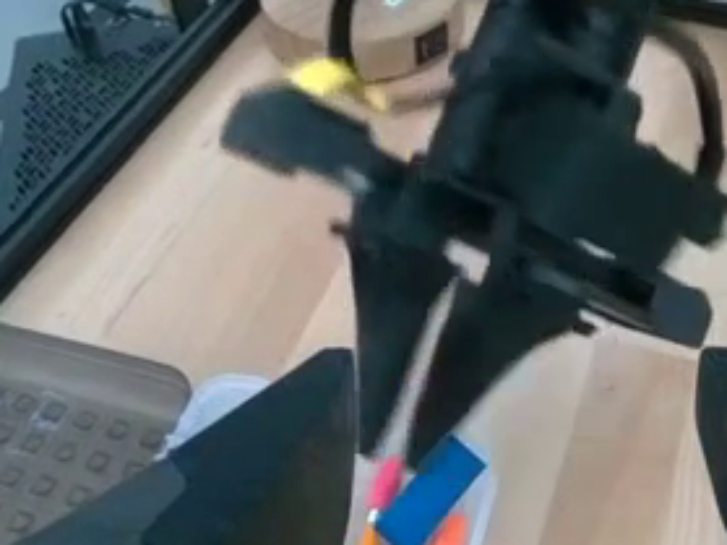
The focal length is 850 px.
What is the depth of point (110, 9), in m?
1.100
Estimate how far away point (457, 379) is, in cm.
28.4
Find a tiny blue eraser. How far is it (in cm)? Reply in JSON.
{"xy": [423, 496], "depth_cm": 34.2}
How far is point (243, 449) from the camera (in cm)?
7.6
